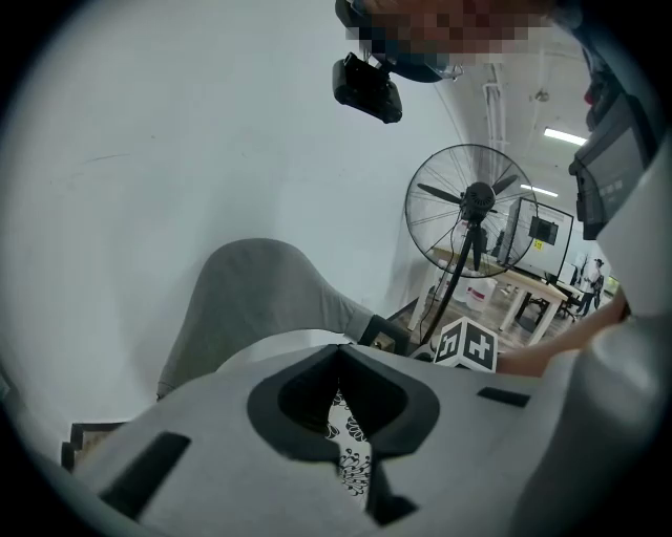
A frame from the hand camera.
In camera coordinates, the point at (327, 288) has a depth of 45.4 centimetres.
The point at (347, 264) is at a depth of 72.4 centimetres.
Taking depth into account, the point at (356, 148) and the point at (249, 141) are 41.4 centimetres apart.
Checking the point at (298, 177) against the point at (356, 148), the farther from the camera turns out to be the point at (356, 148).
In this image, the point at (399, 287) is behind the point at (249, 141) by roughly 89.8 centimetres.
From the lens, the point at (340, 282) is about 72.9 centimetres away.
